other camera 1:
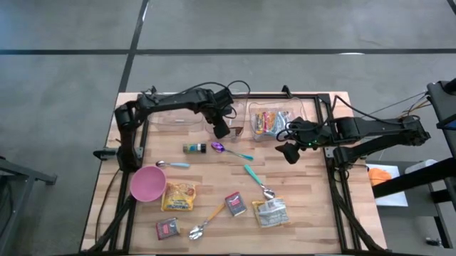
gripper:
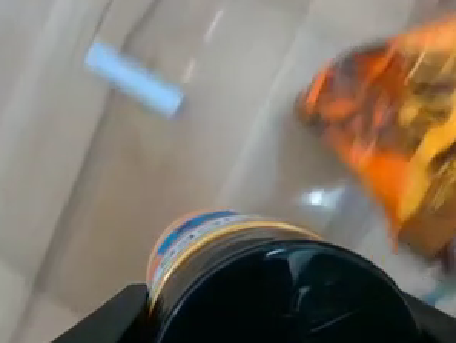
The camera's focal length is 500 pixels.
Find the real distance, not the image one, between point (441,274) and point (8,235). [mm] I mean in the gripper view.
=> 170
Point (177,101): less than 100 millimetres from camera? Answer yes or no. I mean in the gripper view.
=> No
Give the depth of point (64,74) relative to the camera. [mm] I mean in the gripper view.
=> 188
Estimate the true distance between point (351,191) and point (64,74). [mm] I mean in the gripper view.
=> 118
